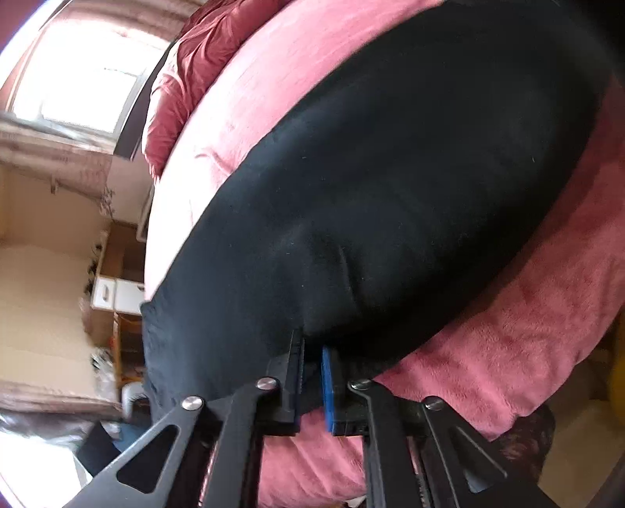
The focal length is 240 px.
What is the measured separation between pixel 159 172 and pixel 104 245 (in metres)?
1.29

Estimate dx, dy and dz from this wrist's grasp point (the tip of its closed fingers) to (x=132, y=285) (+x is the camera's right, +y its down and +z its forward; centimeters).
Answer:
(-132.6, 5.7, 132.1)

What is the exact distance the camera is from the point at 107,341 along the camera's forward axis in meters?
1.34

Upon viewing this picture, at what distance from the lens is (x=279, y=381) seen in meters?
0.08

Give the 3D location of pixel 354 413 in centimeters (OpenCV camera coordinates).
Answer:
(1.5, 4.5, 6.7)

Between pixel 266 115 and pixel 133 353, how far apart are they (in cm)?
188.7

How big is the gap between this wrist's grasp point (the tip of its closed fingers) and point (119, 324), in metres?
1.62

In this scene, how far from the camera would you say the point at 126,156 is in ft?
4.12

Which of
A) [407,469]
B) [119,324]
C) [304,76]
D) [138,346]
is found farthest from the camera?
[138,346]

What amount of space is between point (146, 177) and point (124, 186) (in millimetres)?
208

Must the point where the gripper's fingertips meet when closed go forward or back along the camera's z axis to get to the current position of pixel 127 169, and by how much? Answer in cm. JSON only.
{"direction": "forward", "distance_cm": 120.0}

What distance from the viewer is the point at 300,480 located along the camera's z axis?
0.16 m

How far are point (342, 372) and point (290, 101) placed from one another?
33.6 cm

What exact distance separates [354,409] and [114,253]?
7.818 ft

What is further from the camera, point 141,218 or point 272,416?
point 141,218

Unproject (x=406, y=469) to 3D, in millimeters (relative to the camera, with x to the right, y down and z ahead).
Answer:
(23, 47, 40)

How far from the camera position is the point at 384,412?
6.2 centimetres

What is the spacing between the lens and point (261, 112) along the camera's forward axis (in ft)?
1.05

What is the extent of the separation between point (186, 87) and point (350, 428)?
119.2 centimetres

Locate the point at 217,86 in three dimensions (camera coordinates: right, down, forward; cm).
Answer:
(-36.1, -73.6, 68.4)

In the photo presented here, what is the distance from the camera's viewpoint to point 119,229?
5.407 ft

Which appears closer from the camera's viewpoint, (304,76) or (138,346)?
(304,76)

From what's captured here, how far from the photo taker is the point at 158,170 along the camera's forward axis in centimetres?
90.6

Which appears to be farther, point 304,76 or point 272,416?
point 304,76

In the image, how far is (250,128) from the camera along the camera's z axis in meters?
0.33

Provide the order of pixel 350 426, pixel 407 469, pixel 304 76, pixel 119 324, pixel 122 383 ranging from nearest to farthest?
pixel 407 469
pixel 350 426
pixel 304 76
pixel 122 383
pixel 119 324

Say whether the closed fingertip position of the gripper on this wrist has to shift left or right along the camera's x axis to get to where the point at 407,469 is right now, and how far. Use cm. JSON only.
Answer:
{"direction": "right", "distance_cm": 2.2}
